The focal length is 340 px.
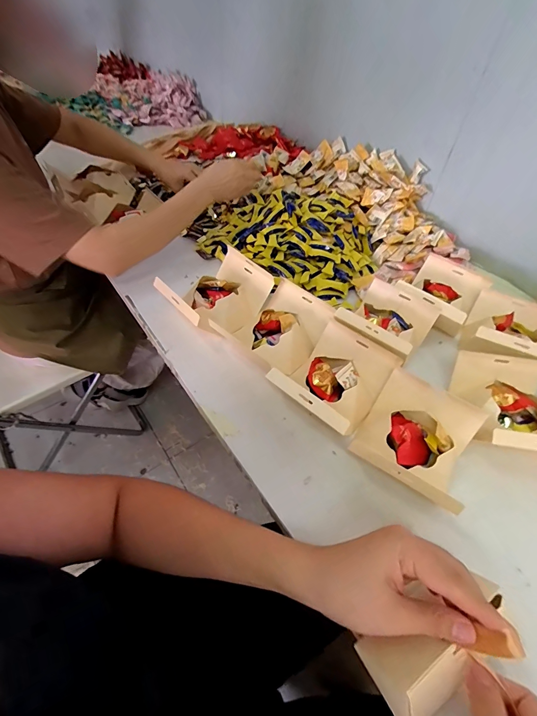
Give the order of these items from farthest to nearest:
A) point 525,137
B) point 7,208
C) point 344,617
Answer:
point 525,137 > point 7,208 > point 344,617

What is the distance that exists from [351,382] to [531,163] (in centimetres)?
54.9

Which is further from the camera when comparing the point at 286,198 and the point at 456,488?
the point at 286,198

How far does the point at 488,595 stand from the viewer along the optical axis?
309 millimetres

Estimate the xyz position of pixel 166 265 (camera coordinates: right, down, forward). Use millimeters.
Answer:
(-198, -181, 672)

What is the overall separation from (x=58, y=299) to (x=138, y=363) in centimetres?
36.4

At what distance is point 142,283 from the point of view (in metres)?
0.67

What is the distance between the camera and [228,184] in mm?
693

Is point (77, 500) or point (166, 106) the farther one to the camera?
point (166, 106)

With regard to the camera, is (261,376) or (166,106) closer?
(261,376)

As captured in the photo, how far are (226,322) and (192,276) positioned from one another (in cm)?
18.5

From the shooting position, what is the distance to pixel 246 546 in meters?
0.34

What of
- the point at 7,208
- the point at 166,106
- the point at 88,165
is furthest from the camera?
the point at 166,106

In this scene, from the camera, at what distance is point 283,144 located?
1011 millimetres

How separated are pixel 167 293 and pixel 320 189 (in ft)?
1.85

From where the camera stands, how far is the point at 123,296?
646 mm

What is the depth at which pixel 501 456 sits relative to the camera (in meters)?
0.47

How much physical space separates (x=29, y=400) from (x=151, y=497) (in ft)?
2.07

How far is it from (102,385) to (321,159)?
94.4 cm

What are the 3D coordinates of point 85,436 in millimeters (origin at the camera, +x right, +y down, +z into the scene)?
(-629, 269, 1187)

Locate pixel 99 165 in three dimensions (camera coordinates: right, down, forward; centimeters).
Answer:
(-43.5, -49.6, 88.9)

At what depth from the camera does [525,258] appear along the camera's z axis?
68.5 cm

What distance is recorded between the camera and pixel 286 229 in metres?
0.73
